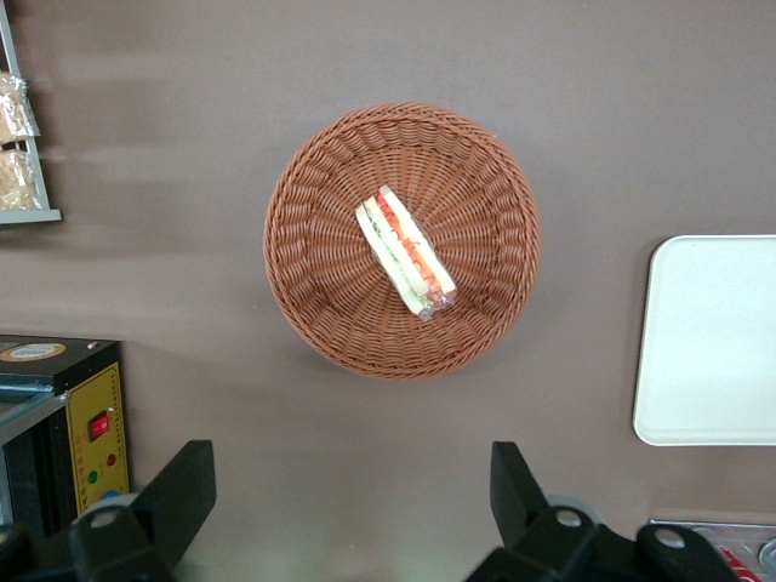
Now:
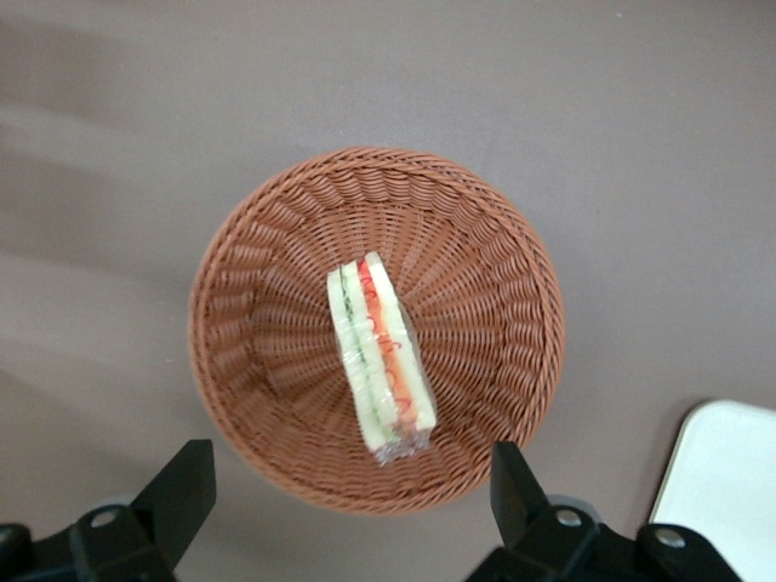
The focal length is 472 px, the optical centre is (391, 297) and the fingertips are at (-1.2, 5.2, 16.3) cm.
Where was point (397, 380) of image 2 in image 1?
[422, 266]
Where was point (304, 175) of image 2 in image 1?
[322, 141]
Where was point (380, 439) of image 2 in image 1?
[419, 306]
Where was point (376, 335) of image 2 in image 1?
[400, 240]
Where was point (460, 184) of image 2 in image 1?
[434, 118]
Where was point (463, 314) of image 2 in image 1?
[462, 216]
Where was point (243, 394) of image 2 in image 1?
[316, 314]
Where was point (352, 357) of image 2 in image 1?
[387, 259]
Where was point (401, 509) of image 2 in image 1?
[449, 368]
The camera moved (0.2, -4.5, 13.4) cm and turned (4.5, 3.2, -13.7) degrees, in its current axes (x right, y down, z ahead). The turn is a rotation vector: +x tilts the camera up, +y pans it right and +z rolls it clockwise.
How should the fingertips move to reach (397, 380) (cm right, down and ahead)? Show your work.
Match in image 1: (422, 266)
Lens distortion: small
Corrected for the turn = (422, 266) rotated by (-4.5, -3.2, 13.7) degrees = (398, 308)
Shift in y = 308 - 380 = -72 px
Pixels from centre = 308 - 297 = 11 px
Depth = (focal length * move down - pixels from centre * move ahead) / shift = (472 * (-4.5) - 11 * 13.4) / (-72) = (-2124 - 147.4) / (-72) = -2271.4 / (-72) = 31.5 cm
Right of the camera = (x - centre x) * depth / focal length = (397 - 391) * 31.5 / 472 = 0.4 cm
Down from the camera = (y - centre y) * depth / focal length = (380 - 297) * 31.5 / 472 = 5.5 cm
Offset = (right, down, depth) - fingertips = (0.4, 5.5, 31.5) - (-1.2, 5.2, 16.3) = (1.6, 0.3, 15.2) cm
Is that point where the fingertips would close? no
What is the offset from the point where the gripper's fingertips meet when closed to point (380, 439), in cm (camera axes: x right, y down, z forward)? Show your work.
Match in image 1: (419, 306)
Lens distortion: small
Corrected for the turn = (419, 306) rotated by (-4.5, -3.2, 13.7) degrees = (386, 346)
Shift in y = 346 - 439 = -93 px
Pixels from centre = 346 - 297 = 49 px
Depth = (focal length * move down - pixels from centre * move ahead) / shift = (472 * (-4.5) - 49 * 13.4) / (-93) = (-2124 - 656.6) / (-93) = -2780.6 / (-93) = 29.9 cm
Right of the camera = (x - centre x) * depth / focal length = (380 - 391) * 29.9 / 472 = -0.7 cm
Down from the camera = (y - centre y) * depth / focal length = (439 - 297) * 29.9 / 472 = 9.0 cm
Offset = (right, down, depth) - fingertips = (-0.7, 9.0, 29.9) - (-1.2, 5.2, 16.3) = (0.5, 3.8, 13.6) cm
Is that point where the fingertips would close? no
